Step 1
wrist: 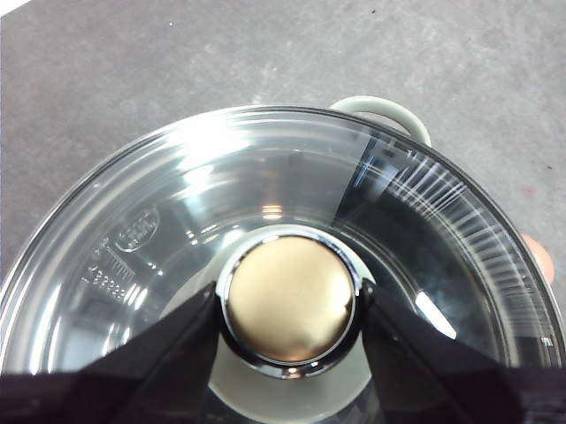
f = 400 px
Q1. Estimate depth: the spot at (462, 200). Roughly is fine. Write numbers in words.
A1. twenty-one centimetres

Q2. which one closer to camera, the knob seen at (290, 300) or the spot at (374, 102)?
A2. the knob seen at (290, 300)

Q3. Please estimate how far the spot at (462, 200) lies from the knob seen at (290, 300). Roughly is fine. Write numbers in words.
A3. thirteen centimetres

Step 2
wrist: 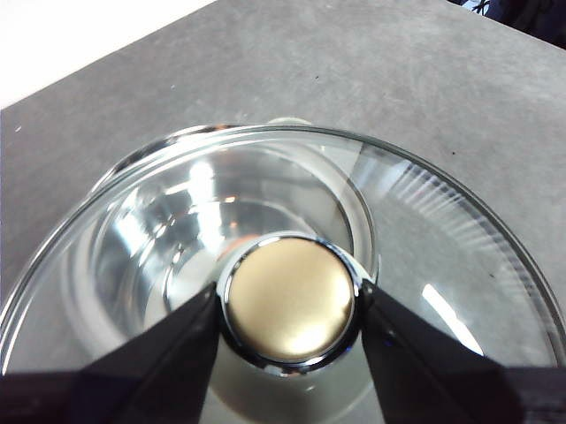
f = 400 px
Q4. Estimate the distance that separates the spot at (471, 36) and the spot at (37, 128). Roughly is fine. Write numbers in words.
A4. seventy-two centimetres

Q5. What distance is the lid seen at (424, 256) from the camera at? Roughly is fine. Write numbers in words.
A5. forty-seven centimetres

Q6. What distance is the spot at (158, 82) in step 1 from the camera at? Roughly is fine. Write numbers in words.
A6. forty centimetres

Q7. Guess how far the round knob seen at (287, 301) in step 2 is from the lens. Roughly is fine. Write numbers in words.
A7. eleven centimetres

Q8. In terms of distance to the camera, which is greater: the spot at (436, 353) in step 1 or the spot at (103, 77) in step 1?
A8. the spot at (103, 77) in step 1

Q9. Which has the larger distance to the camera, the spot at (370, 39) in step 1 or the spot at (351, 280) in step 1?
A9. the spot at (370, 39) in step 1

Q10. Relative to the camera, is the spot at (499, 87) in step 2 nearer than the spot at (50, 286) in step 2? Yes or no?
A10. no

